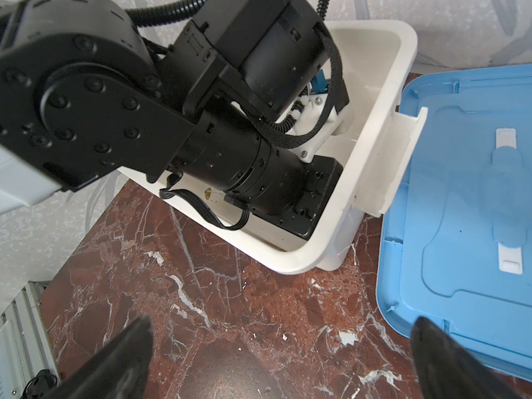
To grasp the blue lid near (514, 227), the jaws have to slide right.
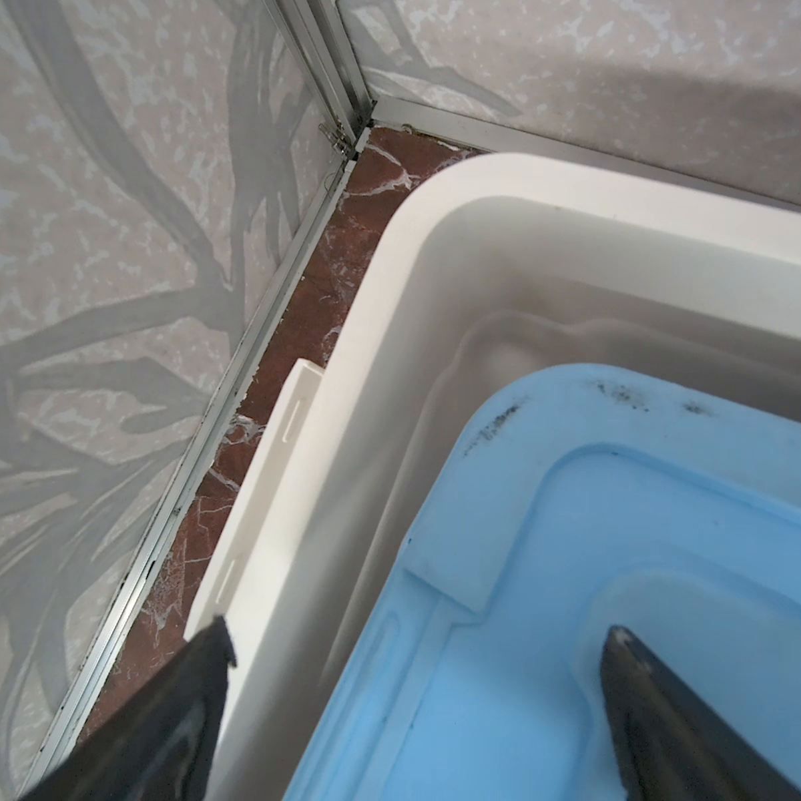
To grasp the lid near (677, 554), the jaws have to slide right.
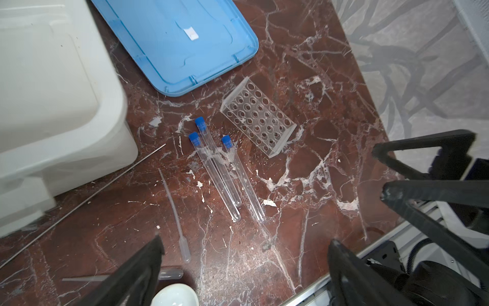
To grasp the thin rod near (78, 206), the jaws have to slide left.
